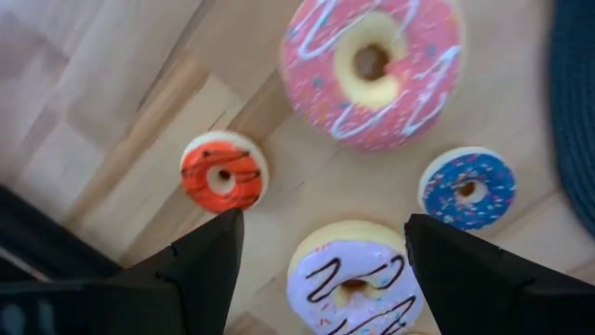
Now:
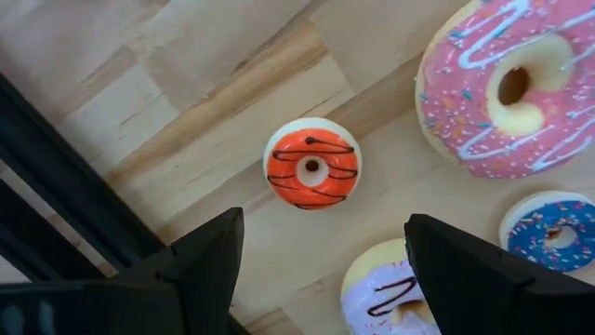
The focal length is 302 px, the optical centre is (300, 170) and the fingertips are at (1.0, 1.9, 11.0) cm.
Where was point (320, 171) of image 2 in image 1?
[231, 178]
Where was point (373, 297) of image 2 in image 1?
[308, 284]
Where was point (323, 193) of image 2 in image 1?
[234, 197]
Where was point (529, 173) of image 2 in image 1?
[404, 139]
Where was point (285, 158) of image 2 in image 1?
[192, 174]
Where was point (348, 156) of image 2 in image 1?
[246, 160]
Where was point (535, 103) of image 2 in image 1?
[392, 73]
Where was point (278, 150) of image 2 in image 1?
[185, 168]
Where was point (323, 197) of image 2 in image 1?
[236, 201]
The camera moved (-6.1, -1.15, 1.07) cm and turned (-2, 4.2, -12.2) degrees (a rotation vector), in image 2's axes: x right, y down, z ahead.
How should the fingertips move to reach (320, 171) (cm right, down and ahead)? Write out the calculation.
Same point in image 1: (231, 178)
Lens distortion: small
Corrected for the turn = (231, 178) rotated by (2, -4.2, 12.2) degrees = (208, 150)
Disparity in x = 208 - 320 = -112 px
Pixels from centre = 208 - 300 = -92 px
Depth = (focal length · move right - pixels from centre · move ahead) / disparity = (302 · (-6.1) - (-92) · 1.07) / (-112) = (-1842.2 - (-98.44)) / (-112) = -1743.76 / (-112) = 15.6 cm
Right of the camera = (x - centre x) · depth / focal length = (320 - 300) · 15.6 / 302 = 1.0 cm
Down from the camera = (y - centre y) · depth / focal length = (171 - 170) · 15.6 / 302 = 0.1 cm
From the fingertips = (right, down, depth) - fingertips = (1.0, 0.1, 15.6) - (1.0, 1.9, 11.0) = (0.0, -1.8, 4.6) cm
If I closed now, would that point be between the fingertips? no
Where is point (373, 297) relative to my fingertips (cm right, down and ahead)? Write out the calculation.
Same point in image 1: (308, 284)
Lens distortion: small
Corrected for the turn = (308, 284) rotated by (2, -4.2, 12.2) degrees = (263, 269)
Disparity in x = 263 - 373 = -110 px
Pixels from centre = 263 - 300 = -37 px
Depth = (focal length · move right - pixels from centre · move ahead) / disparity = (302 · (-6.1) - (-37) · 1.07) / (-110) = (-1842.2 - (-39.59)) / (-110) = -1802.61 / (-110) = 16.4 cm
Right of the camera = (x - centre x) · depth / focal length = (373 - 300) · 16.4 / 302 = 4.0 cm
Down from the camera = (y - centre y) · depth / focal length = (297 - 170) · 16.4 / 302 = 6.9 cm
From the fingertips = (right, down, depth) - fingertips = (4.0, 6.9, 16.4) - (1.0, 1.9, 11.0) = (3.0, 5.0, 5.4) cm
If I closed now, would that point be between the fingertips? no
